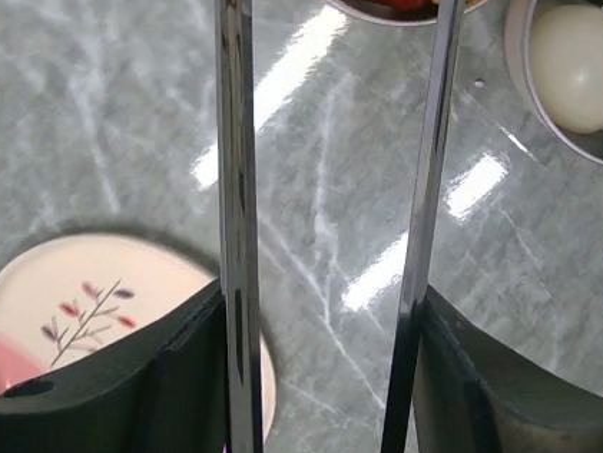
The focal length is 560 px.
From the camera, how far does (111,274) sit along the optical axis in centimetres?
36.7

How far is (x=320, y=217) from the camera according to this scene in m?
0.337

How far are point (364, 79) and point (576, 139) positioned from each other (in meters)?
0.114

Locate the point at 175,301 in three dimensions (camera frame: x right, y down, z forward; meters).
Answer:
(-0.080, 0.048, 0.367)

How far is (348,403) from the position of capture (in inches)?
15.12

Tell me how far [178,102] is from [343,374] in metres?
0.203

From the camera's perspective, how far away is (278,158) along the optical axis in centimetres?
32.8

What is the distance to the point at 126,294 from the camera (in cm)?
37.2

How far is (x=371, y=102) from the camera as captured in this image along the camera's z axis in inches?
12.05

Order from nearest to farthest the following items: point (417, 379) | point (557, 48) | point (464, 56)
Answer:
point (417, 379)
point (557, 48)
point (464, 56)

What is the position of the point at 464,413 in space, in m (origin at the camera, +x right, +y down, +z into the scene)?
(0.022, 0.025, 0.074)

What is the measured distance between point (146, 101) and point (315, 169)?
0.344ft

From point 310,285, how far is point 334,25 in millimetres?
156

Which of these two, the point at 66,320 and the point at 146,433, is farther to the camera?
the point at 66,320

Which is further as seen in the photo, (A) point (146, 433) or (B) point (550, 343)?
(B) point (550, 343)

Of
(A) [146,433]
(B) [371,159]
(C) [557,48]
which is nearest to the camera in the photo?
(A) [146,433]

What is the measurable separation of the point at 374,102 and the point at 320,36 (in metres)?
0.045

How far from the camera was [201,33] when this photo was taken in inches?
12.16

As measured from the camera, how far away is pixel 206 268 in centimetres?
36.1

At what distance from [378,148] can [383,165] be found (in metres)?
0.010

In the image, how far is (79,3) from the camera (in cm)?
31.5

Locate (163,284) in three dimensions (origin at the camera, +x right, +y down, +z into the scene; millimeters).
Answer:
(-86, 37, 363)

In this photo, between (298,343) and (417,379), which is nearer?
(417,379)
